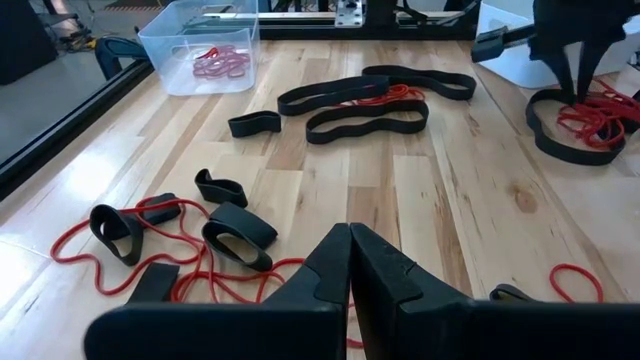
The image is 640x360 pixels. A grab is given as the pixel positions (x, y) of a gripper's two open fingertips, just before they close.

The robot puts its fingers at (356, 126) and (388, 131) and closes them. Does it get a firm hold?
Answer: No

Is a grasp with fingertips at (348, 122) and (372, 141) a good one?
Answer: Yes

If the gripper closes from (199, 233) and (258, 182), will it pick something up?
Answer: No

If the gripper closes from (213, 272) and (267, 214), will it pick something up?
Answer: Yes

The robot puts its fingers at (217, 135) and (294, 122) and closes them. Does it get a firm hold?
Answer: Yes

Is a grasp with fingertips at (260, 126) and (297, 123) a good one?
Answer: No

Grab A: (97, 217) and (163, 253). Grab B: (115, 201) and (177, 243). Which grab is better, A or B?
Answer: A

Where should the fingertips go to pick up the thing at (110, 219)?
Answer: [[98, 258], [184, 192]]

